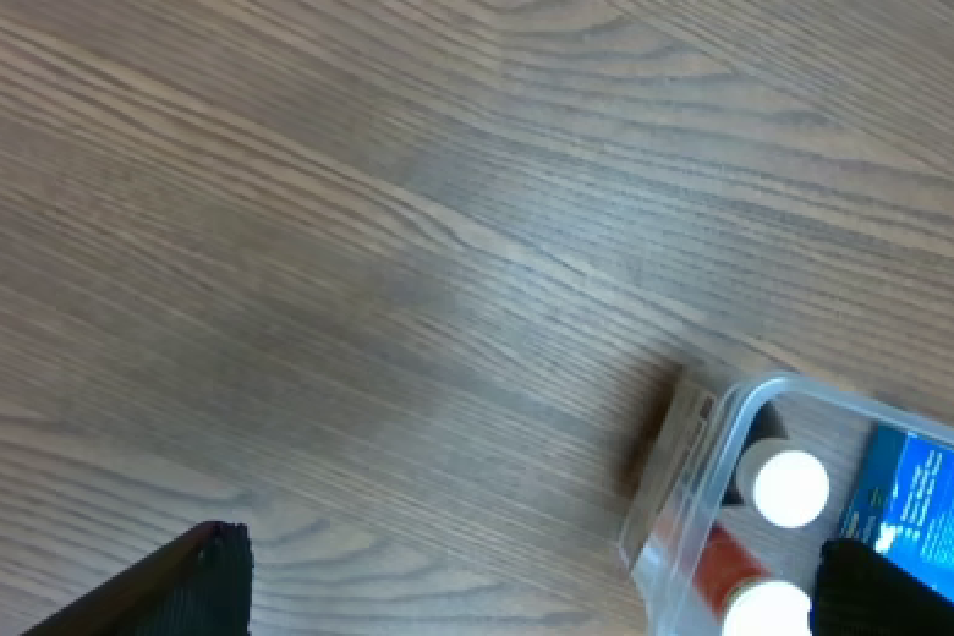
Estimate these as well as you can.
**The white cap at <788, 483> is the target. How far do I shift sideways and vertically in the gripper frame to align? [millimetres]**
Right: 96 mm, then down: 123 mm

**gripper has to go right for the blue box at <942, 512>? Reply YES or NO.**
YES

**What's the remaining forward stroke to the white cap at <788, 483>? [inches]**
6.3 in

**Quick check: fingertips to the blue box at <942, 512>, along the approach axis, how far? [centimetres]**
23.5 cm

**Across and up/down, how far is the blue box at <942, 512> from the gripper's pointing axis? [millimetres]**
Right: 207 mm, then down: 204 mm

